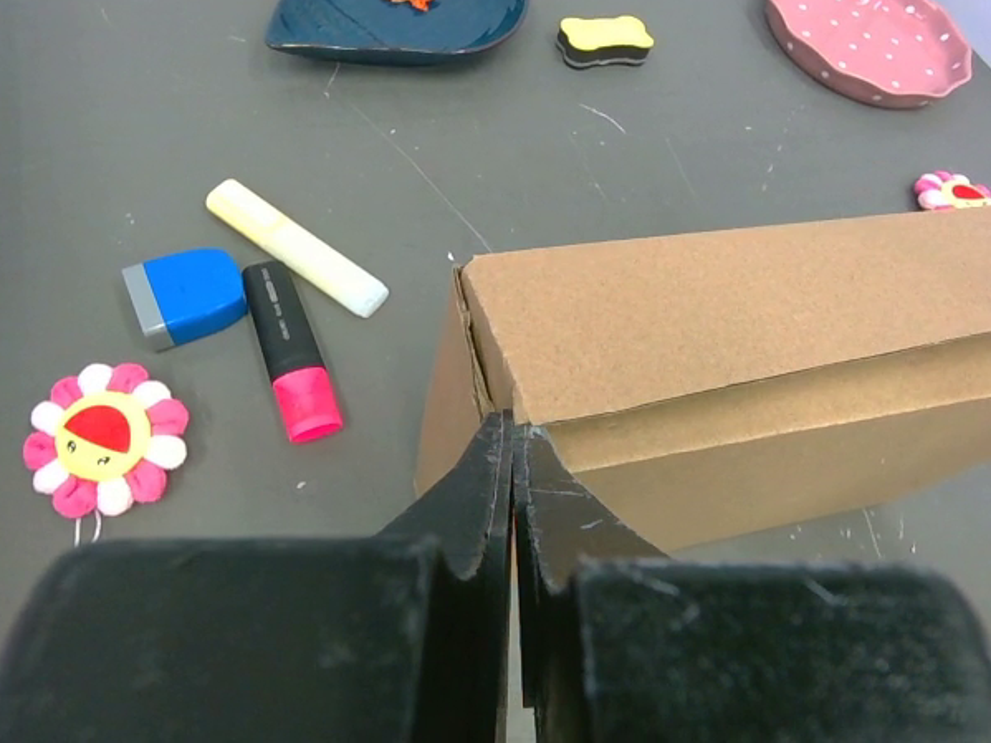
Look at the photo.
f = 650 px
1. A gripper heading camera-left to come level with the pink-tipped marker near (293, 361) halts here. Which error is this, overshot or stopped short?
stopped short
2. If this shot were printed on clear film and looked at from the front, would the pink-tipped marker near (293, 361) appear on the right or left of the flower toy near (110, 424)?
right
